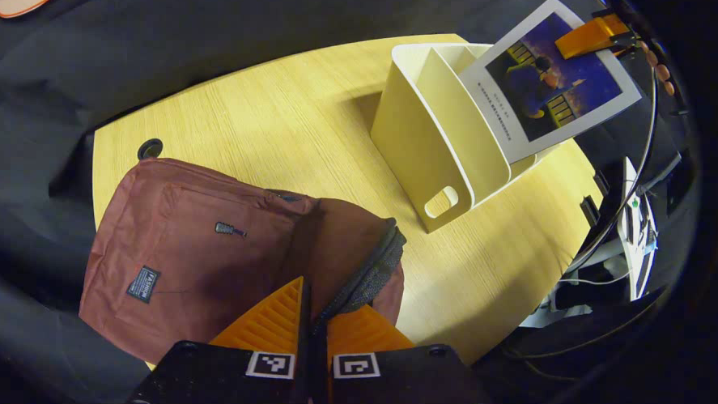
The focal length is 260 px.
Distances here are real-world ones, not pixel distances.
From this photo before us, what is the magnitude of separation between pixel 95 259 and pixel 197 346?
0.317 m

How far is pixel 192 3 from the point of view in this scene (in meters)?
0.206

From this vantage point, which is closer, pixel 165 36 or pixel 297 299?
pixel 297 299

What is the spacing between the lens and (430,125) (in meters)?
0.299

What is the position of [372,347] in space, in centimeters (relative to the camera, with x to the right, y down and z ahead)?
(0.9, 6.4, 8.7)

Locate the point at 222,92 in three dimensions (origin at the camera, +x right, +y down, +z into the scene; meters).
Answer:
(-0.267, -0.251, 0.424)

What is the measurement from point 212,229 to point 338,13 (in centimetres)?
50.9

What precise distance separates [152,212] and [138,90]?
30.3 cm

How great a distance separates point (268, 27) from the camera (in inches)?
13.83

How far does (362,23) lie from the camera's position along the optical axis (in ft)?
1.521

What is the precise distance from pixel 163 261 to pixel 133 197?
10.9 cm

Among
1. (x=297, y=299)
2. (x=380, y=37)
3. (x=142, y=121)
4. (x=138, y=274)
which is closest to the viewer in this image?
(x=297, y=299)

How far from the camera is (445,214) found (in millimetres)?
359

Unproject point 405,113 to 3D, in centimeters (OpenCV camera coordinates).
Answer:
(6.9, -13.4, 33.4)

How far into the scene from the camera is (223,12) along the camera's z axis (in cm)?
25.8

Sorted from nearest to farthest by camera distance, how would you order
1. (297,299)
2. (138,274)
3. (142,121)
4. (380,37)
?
(297,299) → (138,274) → (142,121) → (380,37)

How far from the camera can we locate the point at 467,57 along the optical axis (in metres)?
0.359

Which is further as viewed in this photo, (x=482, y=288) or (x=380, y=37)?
(x=380, y=37)

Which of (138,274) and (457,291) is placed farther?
(457,291)

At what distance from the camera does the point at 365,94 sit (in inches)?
19.56

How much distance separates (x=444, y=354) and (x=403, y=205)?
35.7 centimetres

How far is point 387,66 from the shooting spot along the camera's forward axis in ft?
1.797

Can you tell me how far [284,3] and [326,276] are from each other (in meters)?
0.468
